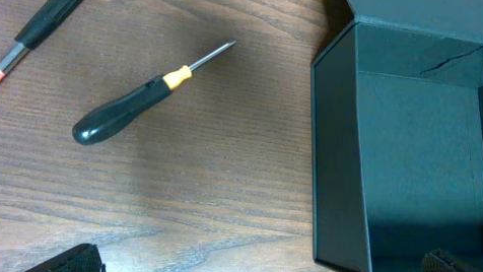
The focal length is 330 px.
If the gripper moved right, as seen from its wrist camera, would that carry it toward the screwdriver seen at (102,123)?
no
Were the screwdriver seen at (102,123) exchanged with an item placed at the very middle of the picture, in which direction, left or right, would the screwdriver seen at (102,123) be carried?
right
